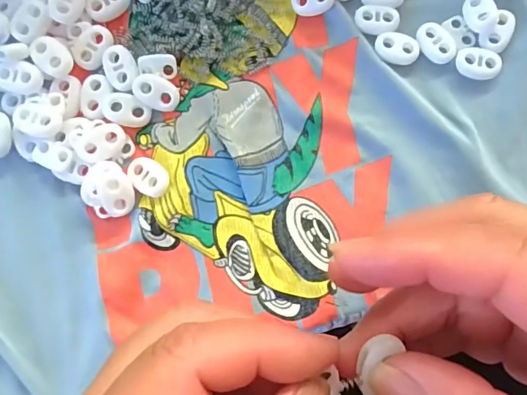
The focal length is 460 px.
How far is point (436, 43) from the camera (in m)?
0.228
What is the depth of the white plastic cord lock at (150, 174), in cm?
21.5
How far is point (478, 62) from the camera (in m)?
0.226
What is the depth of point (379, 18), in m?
0.227
